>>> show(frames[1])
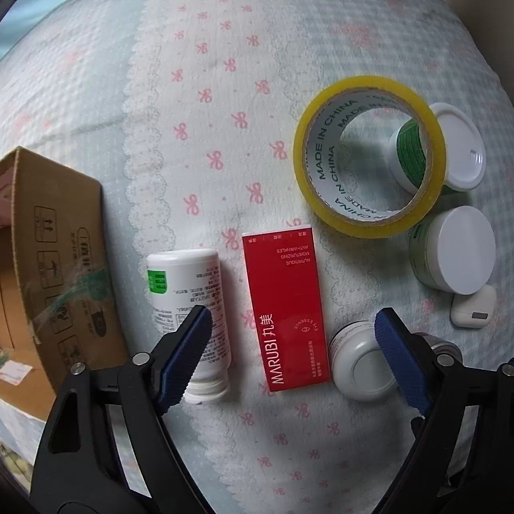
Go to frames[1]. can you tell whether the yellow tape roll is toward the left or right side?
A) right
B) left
A
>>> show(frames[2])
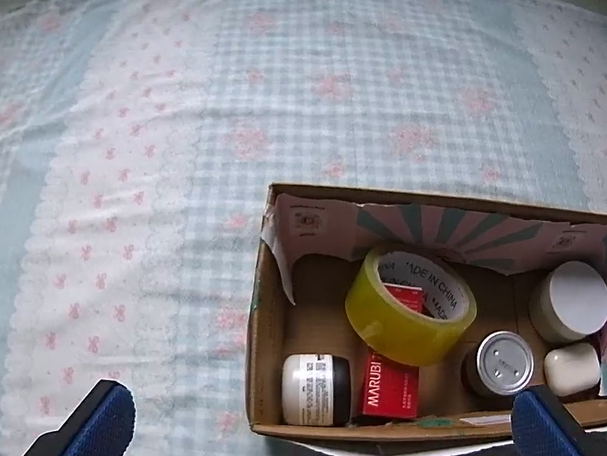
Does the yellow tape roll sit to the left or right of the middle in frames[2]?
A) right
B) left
A
